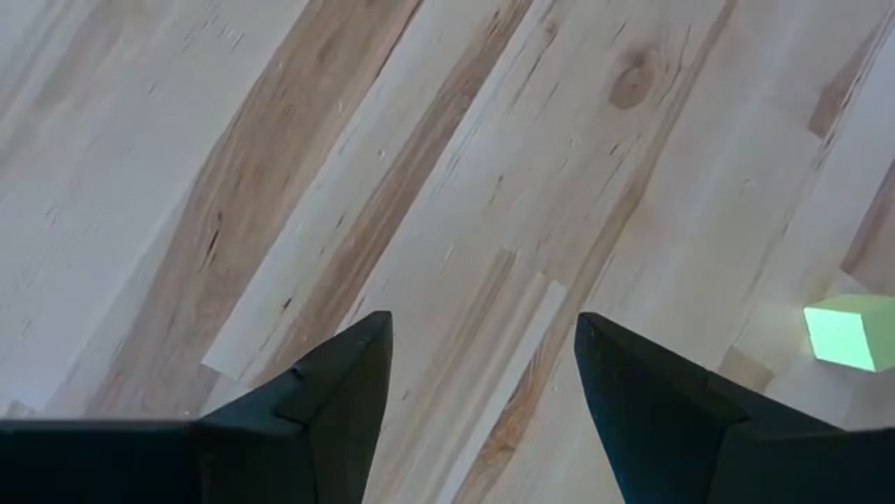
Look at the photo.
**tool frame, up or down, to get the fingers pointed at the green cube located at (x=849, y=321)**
Move down.

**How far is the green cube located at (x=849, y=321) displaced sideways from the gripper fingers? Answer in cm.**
Roughly 18.8 centimeters to the right.

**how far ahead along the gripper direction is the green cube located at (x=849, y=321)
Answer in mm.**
Roughly 103 millimeters.

